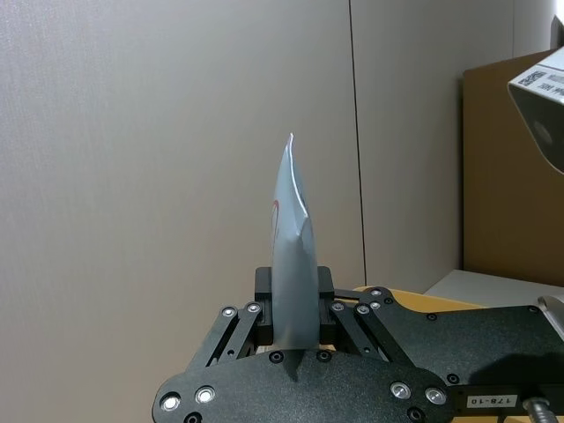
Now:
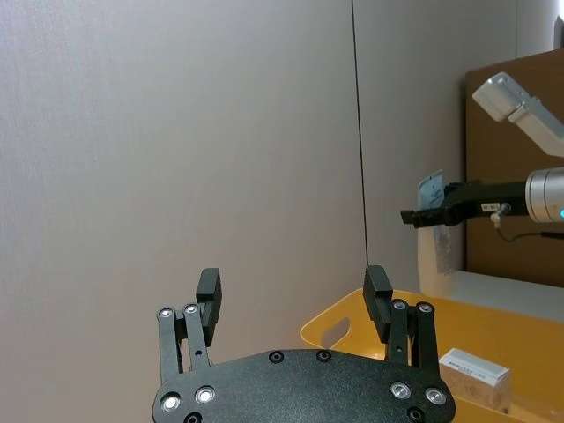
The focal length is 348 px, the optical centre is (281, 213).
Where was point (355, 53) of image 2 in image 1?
[353, 52]
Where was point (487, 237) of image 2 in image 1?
[485, 236]
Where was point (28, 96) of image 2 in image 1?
[22, 95]
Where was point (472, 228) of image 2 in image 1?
[469, 227]
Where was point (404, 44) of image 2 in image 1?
[401, 43]
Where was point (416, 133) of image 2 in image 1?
[413, 132]
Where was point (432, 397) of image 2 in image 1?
on the gripper
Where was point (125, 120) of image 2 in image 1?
[121, 119]
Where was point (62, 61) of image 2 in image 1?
[56, 59]
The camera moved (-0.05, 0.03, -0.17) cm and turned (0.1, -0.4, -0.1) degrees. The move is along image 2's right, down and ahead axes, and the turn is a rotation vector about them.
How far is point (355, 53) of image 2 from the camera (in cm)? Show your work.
Same point in image 1: (353, 52)
Lens distortion: small
With the camera's turn undone = (353, 52) rotated by (-0.1, 0.4, 0.1) degrees = (356, 53)
Shift in x = 356 − 355 = 1 px, too small to triangulate
Depth ≈ 55.5 cm
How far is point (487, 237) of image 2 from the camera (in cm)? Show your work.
Same point in image 1: (485, 236)
Lens distortion: small
With the camera's turn undone = (485, 236) rotated by (-0.1, 0.4, 0.1) degrees = (488, 237)
Shift in x = 488 − 487 = 1 px, too small to triangulate
Depth ≈ 87.0 cm
